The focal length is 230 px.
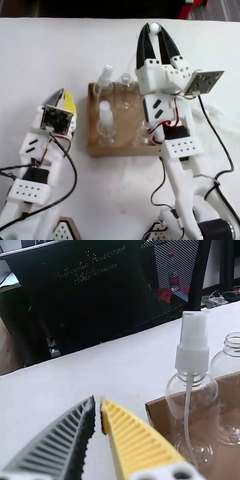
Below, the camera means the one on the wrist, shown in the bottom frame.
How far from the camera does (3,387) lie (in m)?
0.427

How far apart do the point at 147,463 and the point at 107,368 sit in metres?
0.313

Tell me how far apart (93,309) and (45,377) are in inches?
11.03

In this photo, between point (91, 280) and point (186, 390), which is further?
point (91, 280)

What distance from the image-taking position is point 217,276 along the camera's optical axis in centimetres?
214.6

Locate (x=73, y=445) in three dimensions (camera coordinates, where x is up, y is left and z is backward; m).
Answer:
(-0.036, 0.019, -0.093)

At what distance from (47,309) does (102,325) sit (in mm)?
164

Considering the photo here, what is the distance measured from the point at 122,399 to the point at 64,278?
36.8 centimetres

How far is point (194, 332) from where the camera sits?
16.2 centimetres

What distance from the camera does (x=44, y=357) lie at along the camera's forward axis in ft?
5.830

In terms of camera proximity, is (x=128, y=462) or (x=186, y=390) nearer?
(x=128, y=462)

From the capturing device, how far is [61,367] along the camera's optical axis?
432mm

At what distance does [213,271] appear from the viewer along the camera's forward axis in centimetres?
211.6

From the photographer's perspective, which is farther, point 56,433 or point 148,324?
point 148,324

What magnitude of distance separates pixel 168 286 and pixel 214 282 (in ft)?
5.892

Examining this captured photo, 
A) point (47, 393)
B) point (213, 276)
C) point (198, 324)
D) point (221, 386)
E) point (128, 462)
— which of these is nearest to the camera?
point (128, 462)

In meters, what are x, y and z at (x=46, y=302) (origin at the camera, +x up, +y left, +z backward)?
(0.150, 0.194, -0.587)

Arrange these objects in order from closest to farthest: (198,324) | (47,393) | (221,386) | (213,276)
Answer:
(198,324)
(221,386)
(47,393)
(213,276)

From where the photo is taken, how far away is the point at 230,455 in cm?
22.6

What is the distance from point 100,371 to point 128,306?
313 mm

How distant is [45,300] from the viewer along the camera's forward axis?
0.583 meters

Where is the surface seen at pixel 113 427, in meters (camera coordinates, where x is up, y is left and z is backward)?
(-0.033, 0.003, -0.111)

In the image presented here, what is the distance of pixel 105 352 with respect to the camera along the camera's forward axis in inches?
17.25
